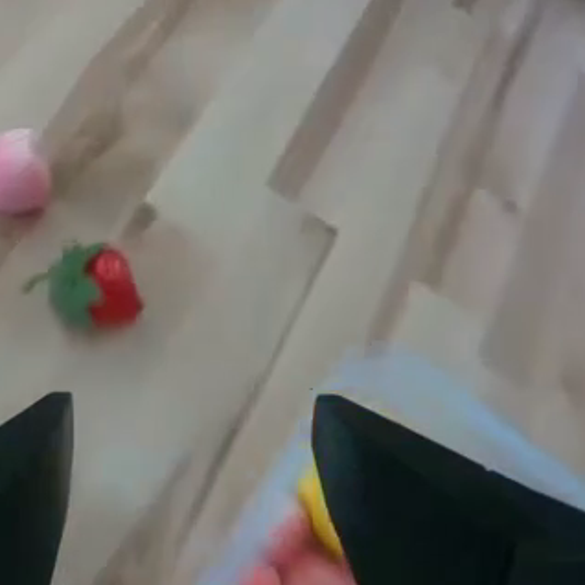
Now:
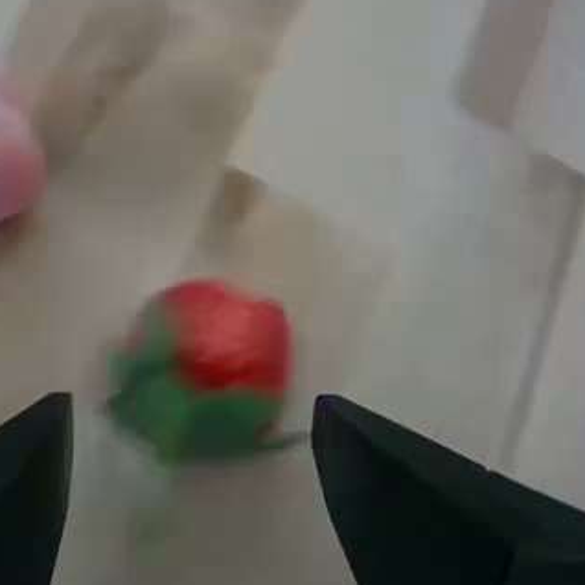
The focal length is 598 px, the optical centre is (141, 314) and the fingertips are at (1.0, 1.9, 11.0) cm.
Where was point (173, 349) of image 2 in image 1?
[87, 263]
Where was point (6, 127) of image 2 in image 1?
[38, 167]
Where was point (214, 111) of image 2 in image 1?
[140, 174]
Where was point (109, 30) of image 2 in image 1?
[96, 126]
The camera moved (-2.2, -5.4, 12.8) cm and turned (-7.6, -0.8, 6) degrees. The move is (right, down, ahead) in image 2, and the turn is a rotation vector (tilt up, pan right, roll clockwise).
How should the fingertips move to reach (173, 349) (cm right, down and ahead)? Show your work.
Match in image 1: (87, 263)
Lens distortion: small
Without the rotation = (87, 263) rotated by (7.6, 0.8, -6) degrees = (85, 188)
Disparity in y = 188 − 349 = -161 px
Pixels from centre = 188 − 314 = -126 px
Depth = (focal length × move down − pixels from centre × move ahead) / disparity = (598 × (-5.4) − (-126) × 12.8) / (-161) = (-3229.2 − (-1612.8)) / (-161) = -1616.4 / (-161) = 10.0 cm
Right of the camera = (x − centre x) × depth / focal length = (173 − 141) × 10.0 / 598 = 0.5 cm
Down from the camera = (y − centre y) × depth / focal length = (349 − 314) × 10.0 / 598 = 0.6 cm
Offset = (right, down, depth) − fingertips = (0.5, 0.6, 10.0) − (1.0, 1.9, 11.0) = (-0.5, -1.3, -1.0) cm
If I closed now, would that point be between the fingertips? maybe
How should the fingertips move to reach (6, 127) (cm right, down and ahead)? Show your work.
Match in image 1: (38, 167)
Lens distortion: small, but the point shifts too little to triangulate reliably
Estimated depth ≈ 10.2 cm
Right of the camera = (x − centre x) × depth / focal length = (6 − 141) × 10.2 / 598 = -2.3 cm
Down from the camera = (y − centre y) × depth / focal length = (127 − 314) × 10.2 / 598 = -3.2 cm
Offset = (right, down, depth) − fingertips = (-2.3, -3.2, 10.2) − (1.0, 1.9, 11.0) = (-3.3, -5.1, -0.8) cm
If I closed now, would that point be between the fingertips? no
